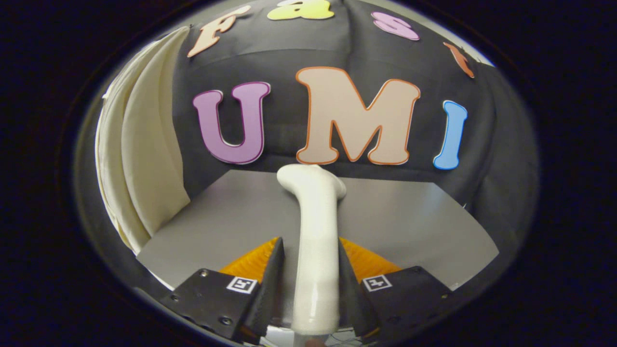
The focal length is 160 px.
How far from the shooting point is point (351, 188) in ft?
0.95

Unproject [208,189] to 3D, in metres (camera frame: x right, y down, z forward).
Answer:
(-0.209, 0.022, 0.273)

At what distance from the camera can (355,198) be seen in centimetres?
25.6

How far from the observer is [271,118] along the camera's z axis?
418 millimetres

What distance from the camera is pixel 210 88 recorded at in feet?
1.17

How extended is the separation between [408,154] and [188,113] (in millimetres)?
799

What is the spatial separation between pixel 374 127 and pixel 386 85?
6.23 inches

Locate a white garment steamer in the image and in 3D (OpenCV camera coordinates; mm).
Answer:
[315, 231], at (4, 56, 141)

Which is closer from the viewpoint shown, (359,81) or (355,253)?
(355,253)

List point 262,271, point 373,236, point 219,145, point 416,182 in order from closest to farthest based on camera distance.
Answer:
point 262,271 → point 373,236 → point 416,182 → point 219,145

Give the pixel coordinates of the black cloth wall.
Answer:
(482,144)

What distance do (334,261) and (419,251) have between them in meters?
0.11

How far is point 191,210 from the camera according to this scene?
20.0cm

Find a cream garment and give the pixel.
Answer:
(144,149)

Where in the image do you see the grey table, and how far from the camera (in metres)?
[409, 226], 0.181 metres

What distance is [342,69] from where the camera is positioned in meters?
0.33

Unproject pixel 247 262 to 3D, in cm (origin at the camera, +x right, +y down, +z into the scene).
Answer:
(-4.7, 6.9, 9.3)

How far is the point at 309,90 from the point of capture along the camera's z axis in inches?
14.40

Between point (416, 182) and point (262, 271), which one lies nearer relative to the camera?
point (262, 271)

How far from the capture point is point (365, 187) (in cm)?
29.6

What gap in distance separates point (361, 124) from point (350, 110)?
0.06 metres
